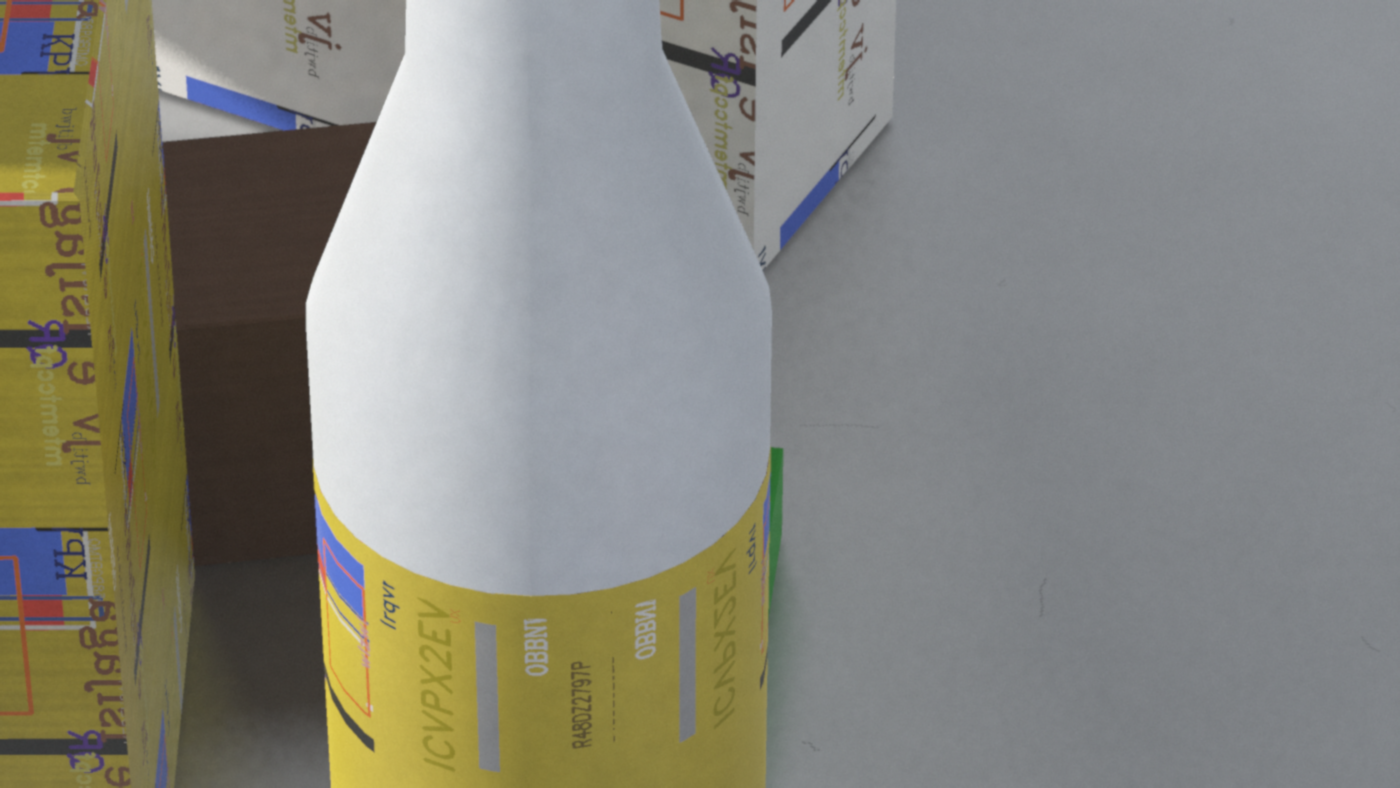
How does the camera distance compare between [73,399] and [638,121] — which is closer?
[638,121]

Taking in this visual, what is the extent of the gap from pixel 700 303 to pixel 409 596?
0.055m

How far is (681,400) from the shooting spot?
67.0 cm

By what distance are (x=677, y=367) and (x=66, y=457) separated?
0.094 m

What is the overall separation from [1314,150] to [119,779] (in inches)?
11.45

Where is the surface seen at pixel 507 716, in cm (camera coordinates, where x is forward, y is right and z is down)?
(69.4, -2.5, 4.2)

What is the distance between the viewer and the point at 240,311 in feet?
2.727

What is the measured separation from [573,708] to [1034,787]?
14.6cm

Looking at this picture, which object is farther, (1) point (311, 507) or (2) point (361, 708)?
(1) point (311, 507)

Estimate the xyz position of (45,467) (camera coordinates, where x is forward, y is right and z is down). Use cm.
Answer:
(71.4, -8.7, 1.0)

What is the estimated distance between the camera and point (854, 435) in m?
0.886

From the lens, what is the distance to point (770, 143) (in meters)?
0.904

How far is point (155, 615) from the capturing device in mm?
789

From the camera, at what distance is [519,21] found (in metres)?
0.642

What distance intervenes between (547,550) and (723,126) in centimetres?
23.3

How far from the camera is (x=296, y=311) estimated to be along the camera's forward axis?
0.831 meters

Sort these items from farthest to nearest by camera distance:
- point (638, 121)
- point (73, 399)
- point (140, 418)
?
1. point (140, 418)
2. point (73, 399)
3. point (638, 121)

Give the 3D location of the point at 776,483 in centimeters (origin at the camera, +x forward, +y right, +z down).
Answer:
(84.7, 1.2, 1.4)

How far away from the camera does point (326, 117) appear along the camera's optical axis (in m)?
0.943

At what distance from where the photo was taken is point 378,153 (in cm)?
66.8

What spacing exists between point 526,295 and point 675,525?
4.1 centimetres

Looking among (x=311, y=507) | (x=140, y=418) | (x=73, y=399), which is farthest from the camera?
(x=311, y=507)
